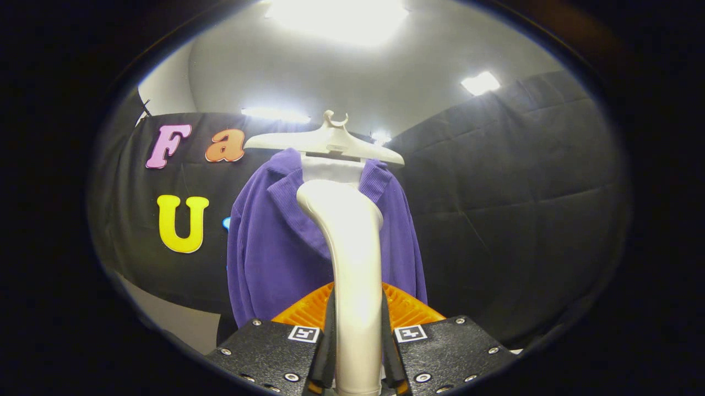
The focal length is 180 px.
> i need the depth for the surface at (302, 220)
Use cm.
Estimated at 26.8 cm.
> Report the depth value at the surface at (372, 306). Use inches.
Estimated at 3.8 in.
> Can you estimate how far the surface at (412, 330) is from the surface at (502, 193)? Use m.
I get 0.678 m.
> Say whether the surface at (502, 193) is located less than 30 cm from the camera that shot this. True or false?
False
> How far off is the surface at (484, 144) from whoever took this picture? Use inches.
Around 22.7 in.
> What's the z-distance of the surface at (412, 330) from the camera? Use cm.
Approximately 5.9 cm.
